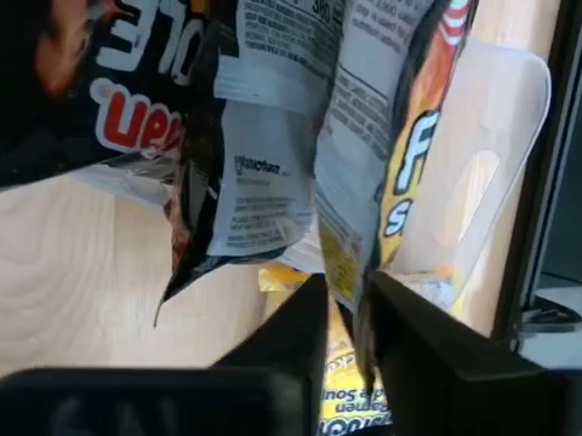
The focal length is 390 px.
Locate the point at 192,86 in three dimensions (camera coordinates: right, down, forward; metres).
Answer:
(-0.024, -0.033, 0.099)

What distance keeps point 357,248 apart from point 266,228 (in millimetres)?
27

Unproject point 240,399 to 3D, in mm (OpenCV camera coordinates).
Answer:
(-4, 16, 35)

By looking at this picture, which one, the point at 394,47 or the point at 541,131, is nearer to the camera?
the point at 394,47

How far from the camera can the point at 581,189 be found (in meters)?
1.704

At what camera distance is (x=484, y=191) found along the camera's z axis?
0.965 ft

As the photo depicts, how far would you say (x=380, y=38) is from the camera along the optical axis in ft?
0.253

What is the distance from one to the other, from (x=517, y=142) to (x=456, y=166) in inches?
2.64

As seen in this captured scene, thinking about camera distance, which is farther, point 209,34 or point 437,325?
point 209,34

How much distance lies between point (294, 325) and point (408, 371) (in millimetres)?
23

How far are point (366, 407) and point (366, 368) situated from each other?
6.34 inches

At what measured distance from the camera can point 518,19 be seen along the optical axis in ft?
0.903

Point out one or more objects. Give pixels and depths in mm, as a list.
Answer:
- dark noodle packet (283, 110): 100 mm

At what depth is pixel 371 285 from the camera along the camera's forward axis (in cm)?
9.3

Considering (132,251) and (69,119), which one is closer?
(69,119)

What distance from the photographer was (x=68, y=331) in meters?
0.188

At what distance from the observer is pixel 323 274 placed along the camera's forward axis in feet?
0.338

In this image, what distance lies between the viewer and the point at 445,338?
6.6cm
